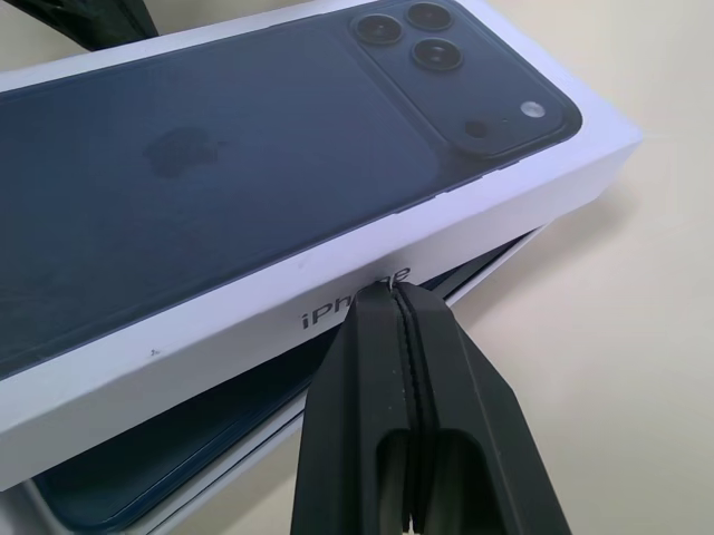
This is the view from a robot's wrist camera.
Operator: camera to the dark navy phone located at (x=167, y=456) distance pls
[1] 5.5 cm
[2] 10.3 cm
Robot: [2]
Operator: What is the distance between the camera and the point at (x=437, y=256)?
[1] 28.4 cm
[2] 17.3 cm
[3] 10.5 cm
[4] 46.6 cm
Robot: [3]
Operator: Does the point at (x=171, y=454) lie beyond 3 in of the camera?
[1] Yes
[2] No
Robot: [1]
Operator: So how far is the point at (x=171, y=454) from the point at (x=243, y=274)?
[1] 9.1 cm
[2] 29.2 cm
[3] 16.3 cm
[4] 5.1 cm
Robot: [4]
